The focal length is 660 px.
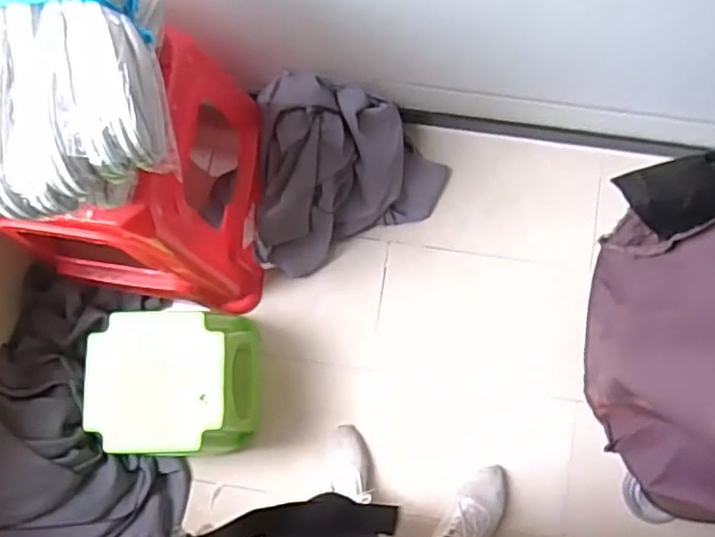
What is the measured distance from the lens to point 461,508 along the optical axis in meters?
1.216

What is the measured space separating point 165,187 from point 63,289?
0.455 metres

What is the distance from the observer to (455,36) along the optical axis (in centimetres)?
117.0

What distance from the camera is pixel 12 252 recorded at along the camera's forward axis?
1.205 m

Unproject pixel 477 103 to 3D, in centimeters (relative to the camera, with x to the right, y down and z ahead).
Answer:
(22.7, -31.3, 126.0)

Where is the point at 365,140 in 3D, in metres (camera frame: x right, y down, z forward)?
(0.015, -0.235, 1.214)

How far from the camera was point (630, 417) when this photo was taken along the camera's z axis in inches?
40.87

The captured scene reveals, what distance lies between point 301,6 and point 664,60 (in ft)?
1.963

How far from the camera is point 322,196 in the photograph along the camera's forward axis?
4.037 feet

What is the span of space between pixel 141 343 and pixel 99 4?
51.7 cm

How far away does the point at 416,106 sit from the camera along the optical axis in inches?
50.46

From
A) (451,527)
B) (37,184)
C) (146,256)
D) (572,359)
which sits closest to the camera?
(37,184)

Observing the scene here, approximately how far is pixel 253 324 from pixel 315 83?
0.487 meters

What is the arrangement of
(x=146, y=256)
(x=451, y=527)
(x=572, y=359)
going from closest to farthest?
1. (x=146, y=256)
2. (x=451, y=527)
3. (x=572, y=359)

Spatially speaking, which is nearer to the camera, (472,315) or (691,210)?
(691,210)

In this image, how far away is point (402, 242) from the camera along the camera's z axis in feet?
4.459

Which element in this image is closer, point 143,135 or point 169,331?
point 143,135

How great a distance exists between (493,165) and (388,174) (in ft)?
0.745

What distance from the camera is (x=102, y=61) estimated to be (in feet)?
2.149

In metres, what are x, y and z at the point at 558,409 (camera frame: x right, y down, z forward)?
(0.399, 0.279, 1.314)

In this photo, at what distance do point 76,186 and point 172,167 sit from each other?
0.104m

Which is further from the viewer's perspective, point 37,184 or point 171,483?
point 171,483

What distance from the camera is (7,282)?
3.964 feet
